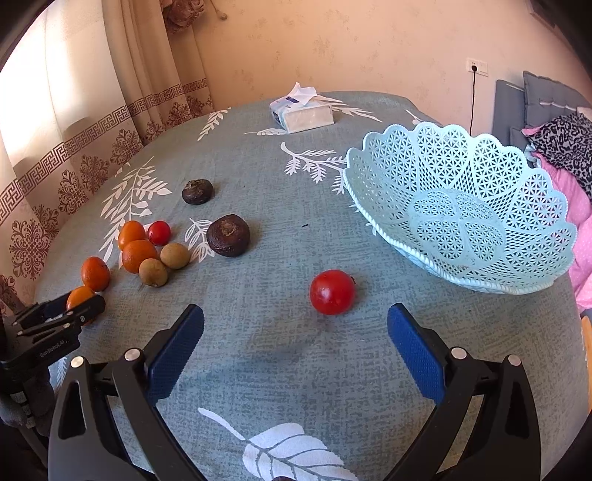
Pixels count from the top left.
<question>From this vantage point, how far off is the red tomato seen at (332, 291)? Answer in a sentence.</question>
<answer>Along the camera's viewing axis, the red tomato seen at (332, 291) is 0.130 meters out.</answer>
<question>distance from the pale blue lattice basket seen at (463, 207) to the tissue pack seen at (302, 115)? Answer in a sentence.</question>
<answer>Between the pale blue lattice basket seen at (463, 207) and the tissue pack seen at (302, 115), the distance is 0.300 meters.</answer>
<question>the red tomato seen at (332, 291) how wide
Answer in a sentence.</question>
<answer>In reality, the red tomato seen at (332, 291) is 0.029 meters wide.</answer>
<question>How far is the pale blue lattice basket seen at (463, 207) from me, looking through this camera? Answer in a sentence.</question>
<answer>In camera coordinates, the pale blue lattice basket seen at (463, 207) has a depth of 0.175 meters.</answer>
